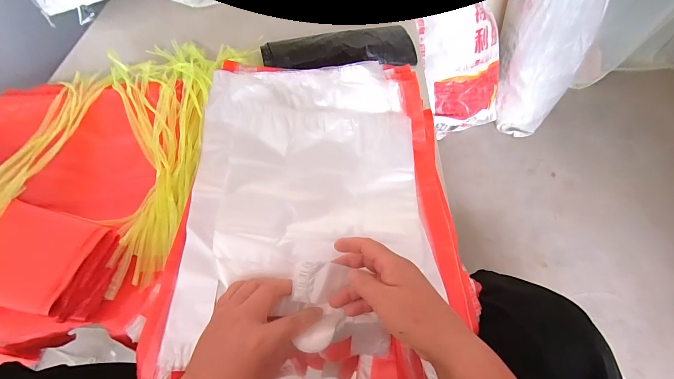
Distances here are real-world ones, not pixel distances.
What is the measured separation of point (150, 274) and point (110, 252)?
0.188 feet

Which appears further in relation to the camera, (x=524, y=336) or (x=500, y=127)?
(x=500, y=127)

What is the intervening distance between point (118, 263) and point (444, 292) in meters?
0.435

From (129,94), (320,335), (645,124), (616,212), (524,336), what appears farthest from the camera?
(645,124)

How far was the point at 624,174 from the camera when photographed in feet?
3.835

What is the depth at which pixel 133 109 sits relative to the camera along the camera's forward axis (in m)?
0.554

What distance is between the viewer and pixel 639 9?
1.271m

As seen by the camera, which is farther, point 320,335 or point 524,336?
point 524,336

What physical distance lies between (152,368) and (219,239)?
0.501 feet

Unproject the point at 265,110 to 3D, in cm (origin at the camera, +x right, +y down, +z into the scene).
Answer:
(-10.3, -11.5, 44.9)

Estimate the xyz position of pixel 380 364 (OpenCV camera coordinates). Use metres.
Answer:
(0.052, 0.212, 0.375)

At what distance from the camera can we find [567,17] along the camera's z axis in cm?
93.2

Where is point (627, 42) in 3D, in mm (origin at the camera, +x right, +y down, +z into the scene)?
(1284, -648, 1367)

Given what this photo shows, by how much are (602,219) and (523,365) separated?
3.365 feet

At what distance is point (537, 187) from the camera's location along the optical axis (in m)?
1.073

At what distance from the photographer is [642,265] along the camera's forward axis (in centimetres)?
96.4

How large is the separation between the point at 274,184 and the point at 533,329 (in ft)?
1.210

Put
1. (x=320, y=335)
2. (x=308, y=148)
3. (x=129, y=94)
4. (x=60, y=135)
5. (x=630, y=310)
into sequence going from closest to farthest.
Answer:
(x=320, y=335), (x=308, y=148), (x=60, y=135), (x=129, y=94), (x=630, y=310)

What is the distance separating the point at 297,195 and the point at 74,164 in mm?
384

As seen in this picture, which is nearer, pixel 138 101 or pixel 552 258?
pixel 138 101

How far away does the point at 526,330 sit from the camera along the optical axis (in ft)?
1.202

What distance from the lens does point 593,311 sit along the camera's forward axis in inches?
35.22

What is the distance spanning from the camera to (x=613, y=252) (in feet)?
3.337
